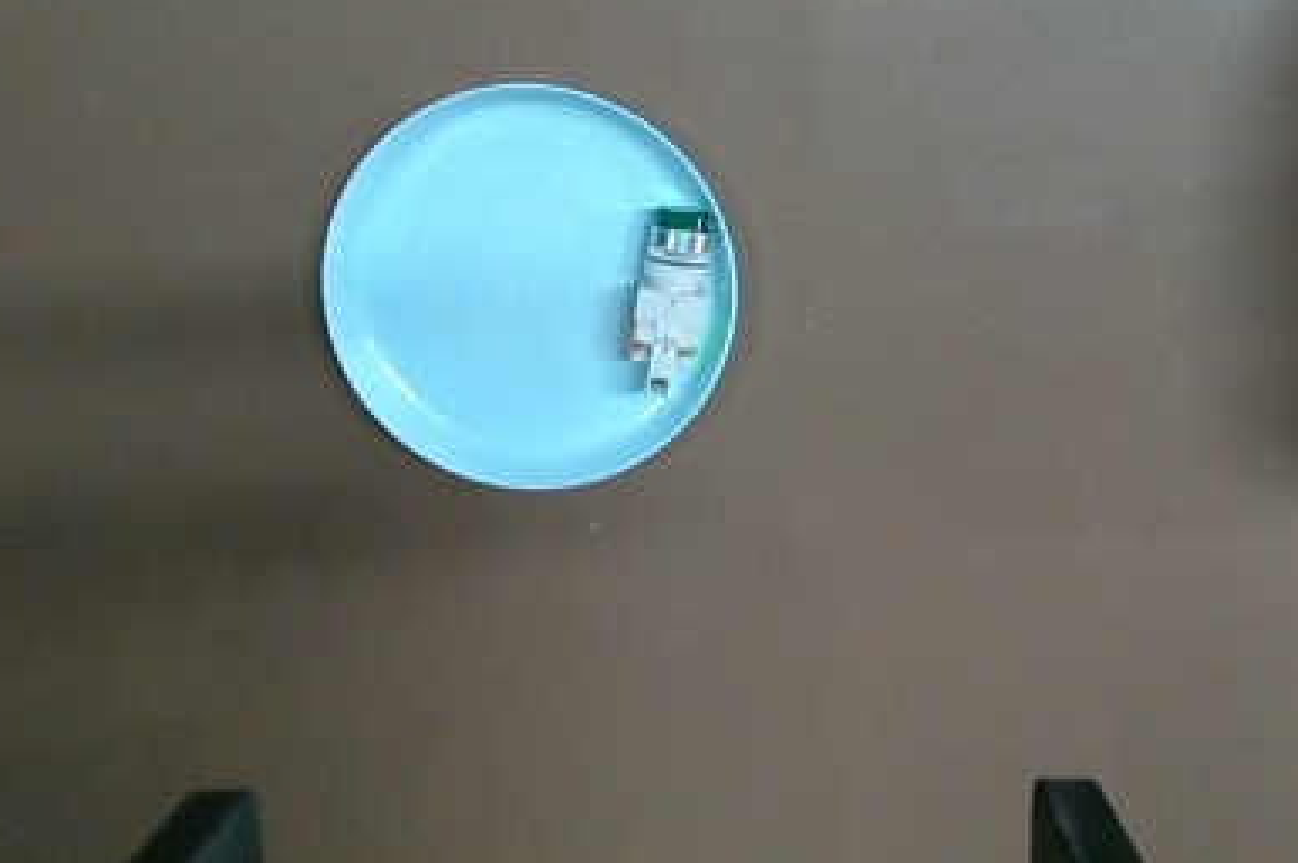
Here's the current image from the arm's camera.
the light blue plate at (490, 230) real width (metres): 0.185
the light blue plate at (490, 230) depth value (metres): 0.591
